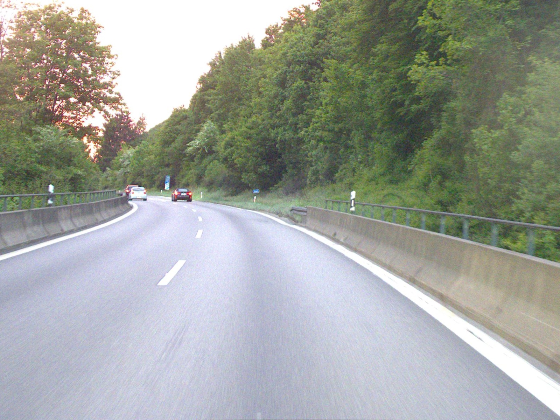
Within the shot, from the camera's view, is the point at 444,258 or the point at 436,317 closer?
the point at 436,317

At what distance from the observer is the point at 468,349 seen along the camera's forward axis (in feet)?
37.6

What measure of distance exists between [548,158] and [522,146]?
5.31m

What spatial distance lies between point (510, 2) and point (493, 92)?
11.7ft

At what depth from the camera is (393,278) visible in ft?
65.1

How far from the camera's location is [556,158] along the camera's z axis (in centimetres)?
3766

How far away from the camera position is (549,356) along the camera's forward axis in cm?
1069

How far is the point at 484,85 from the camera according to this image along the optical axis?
155ft

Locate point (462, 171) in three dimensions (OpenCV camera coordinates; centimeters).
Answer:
(860, -180, 5633)

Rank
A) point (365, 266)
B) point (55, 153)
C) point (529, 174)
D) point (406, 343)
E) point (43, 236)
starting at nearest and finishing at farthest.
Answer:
point (406, 343)
point (365, 266)
point (43, 236)
point (529, 174)
point (55, 153)

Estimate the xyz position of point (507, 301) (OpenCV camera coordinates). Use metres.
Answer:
(2.56, 1.02, 13.50)

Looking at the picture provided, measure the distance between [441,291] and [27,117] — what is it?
58.8 m

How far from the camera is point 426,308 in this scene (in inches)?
600

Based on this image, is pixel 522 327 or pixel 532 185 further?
pixel 532 185

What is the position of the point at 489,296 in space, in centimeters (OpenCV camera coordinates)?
(252, 103, 1436)

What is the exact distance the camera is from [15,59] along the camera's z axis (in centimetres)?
7225

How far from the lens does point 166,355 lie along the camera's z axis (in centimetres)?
1104

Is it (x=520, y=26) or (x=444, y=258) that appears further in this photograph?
(x=520, y=26)

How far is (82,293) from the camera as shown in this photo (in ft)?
55.7

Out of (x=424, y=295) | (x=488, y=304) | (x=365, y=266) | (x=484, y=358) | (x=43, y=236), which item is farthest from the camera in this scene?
(x=43, y=236)

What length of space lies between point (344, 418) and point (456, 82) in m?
51.1

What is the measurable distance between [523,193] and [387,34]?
93.1 ft

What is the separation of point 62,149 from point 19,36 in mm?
8393
